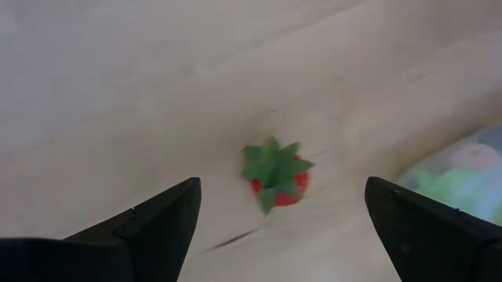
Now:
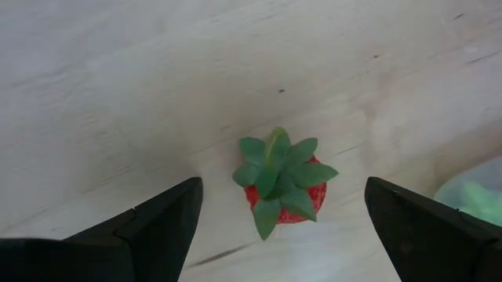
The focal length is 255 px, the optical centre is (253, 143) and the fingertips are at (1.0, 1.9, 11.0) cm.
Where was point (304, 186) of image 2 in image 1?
[291, 176]
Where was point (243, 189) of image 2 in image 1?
[248, 183]
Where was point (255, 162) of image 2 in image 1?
[256, 163]
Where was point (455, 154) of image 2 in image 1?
[410, 148]
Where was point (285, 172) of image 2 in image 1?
[277, 168]
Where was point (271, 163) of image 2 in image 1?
[267, 162]
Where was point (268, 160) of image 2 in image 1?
[264, 160]
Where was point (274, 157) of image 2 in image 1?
[269, 158]
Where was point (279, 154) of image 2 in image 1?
[273, 156]
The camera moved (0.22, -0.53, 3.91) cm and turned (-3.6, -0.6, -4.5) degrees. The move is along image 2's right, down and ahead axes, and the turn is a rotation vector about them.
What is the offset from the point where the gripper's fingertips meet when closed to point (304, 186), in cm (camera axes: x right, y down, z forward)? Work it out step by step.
In image 1: (291, 176)
Lens distortion: small
With the camera's turn undone = (291, 176) rotated by (3.6, 0.6, 4.5) degrees = (291, 163)
Shift in y = 163 - 186 = -23 px
Pixels from centre = 163 - 143 = 20 px
Depth = (focal length * move down - pixels from centre * move ahead) / shift = (255 * (-0.53) - 20 * 3.91) / (-23) = (-135.15 - 78.2) / (-23) = -213.35 / (-23) = 9.3 cm
Right of the camera = (x - centre x) * depth / focal length = (304 - 253) * 9.3 / 255 = 1.9 cm
Down from the camera = (y - centre y) * depth / focal length = (186 - 143) * 9.3 / 255 = 1.6 cm
Offset = (right, down, depth) - fingertips = (1.9, 1.6, 9.3) - (1.0, 1.9, 11.0) = (0.9, -0.3, -1.7) cm
If I closed now, would that point be between the fingertips? yes
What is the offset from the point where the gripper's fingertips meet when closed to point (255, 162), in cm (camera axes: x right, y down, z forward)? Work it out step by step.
In image 1: (256, 163)
Lens distortion: small
With the camera's turn undone = (256, 163) rotated by (3.6, 0.6, 4.5) degrees = (258, 147)
Shift in y = 147 - 162 = -15 px
Pixels from centre = 147 - 143 = 4 px
Depth = (focal length * move down - pixels from centre * move ahead) / shift = (255 * (-0.53) - 4 * 3.91) / (-15) = (-135.15 - 15.64) / (-15) = -150.79 / (-15) = 10.1 cm
Right of the camera = (x - centre x) * depth / focal length = (255 - 253) * 10.1 / 255 = 0.1 cm
Down from the camera = (y - centre y) * depth / focal length = (162 - 143) * 10.1 / 255 = 0.8 cm
Offset = (right, down, depth) - fingertips = (0.1, 0.8, 10.1) - (1.0, 1.9, 11.0) = (-0.9, -1.1, -0.9) cm
If I closed now, would that point be between the fingertips? maybe
